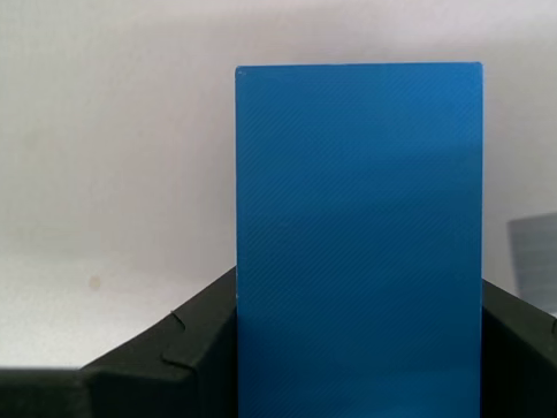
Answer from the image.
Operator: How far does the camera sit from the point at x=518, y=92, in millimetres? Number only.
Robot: 102
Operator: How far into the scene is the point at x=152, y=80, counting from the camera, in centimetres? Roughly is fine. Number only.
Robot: 12
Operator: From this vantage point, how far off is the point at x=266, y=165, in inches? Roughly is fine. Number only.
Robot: 3
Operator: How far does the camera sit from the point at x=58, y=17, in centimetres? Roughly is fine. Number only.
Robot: 13
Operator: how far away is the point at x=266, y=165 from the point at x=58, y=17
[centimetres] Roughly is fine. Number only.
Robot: 9
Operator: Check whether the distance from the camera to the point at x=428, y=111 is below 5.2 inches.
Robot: Yes.
